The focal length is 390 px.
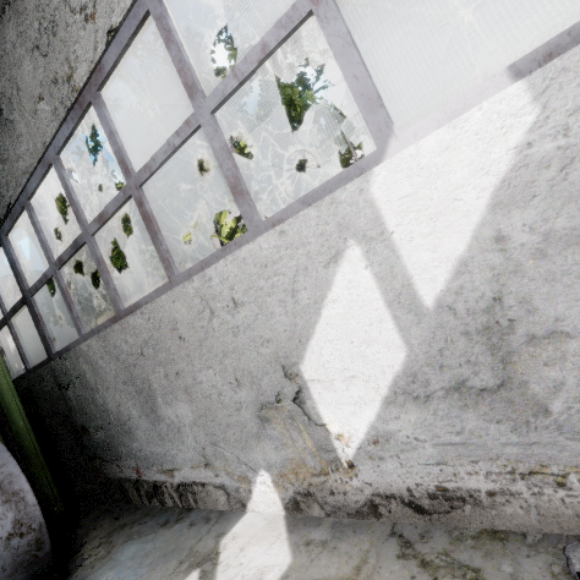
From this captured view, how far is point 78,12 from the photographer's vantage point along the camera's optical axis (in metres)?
3.89

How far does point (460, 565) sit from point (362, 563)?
27.8 inches

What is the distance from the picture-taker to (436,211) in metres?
2.52

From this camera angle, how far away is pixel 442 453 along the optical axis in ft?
9.63

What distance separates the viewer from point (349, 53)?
2.59 meters

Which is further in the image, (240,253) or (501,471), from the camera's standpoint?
(240,253)

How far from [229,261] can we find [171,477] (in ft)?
11.0

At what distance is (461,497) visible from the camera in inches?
116

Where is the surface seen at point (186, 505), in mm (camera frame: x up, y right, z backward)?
(-2842, -1386, -5141)

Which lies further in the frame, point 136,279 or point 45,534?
point 136,279

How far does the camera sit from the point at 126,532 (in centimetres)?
515

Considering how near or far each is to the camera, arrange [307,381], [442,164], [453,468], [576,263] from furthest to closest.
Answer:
[307,381] > [453,468] > [442,164] > [576,263]

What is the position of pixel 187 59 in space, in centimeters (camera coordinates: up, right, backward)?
(205, -92, -336)

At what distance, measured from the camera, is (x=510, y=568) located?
8.32 ft

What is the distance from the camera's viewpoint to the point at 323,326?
321cm

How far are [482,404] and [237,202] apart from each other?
2411 millimetres

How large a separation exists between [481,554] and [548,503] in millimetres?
546

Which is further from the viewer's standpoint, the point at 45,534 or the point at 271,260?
the point at 45,534

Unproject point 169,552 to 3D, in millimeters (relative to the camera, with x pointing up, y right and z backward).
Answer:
(-2856, -1332, -4248)

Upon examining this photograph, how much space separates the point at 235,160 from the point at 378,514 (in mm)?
3255

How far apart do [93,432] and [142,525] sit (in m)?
1.84

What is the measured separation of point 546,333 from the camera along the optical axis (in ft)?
7.82

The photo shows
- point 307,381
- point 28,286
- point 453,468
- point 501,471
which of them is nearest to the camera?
point 501,471
